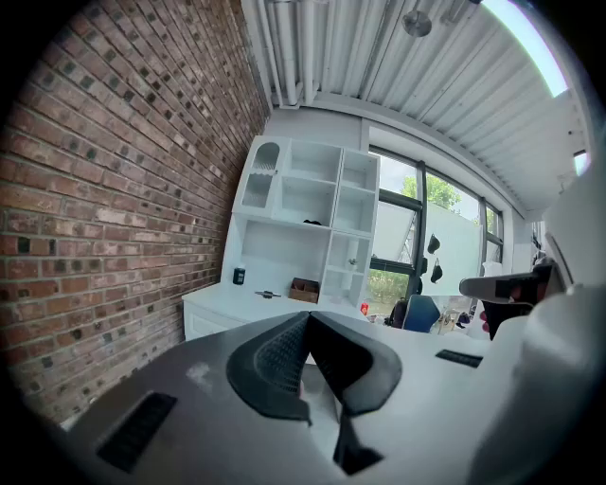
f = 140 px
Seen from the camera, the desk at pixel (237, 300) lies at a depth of 70 cm.
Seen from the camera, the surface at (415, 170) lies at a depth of 162 cm.
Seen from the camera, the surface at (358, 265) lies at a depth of 102 cm.
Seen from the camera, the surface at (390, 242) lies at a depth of 160 cm.
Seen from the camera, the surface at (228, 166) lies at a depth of 91 cm.
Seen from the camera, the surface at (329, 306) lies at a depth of 87 cm.
